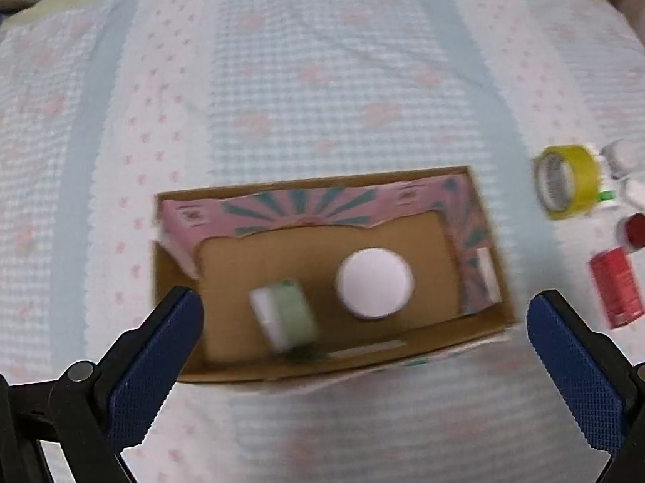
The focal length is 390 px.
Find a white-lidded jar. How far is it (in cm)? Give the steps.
Position in the image: (375, 284)
Endpoints: (335, 284), (414, 284)
Size in the image = 414 − 335 = 79 px
Actual size ≈ 7.6 cm
Depth = focal length × actual size / size in the image = 390 × 7.6 / 79 = 37.5 cm
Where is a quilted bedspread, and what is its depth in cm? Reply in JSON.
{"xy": [342, 99], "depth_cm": 51.7}
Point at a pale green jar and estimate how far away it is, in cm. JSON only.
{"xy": [287, 315], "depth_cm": 32.0}
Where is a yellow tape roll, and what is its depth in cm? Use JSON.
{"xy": [568, 181], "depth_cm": 42.8}
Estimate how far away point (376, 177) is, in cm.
36.3
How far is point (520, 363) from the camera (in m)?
0.388
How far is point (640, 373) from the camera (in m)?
0.065
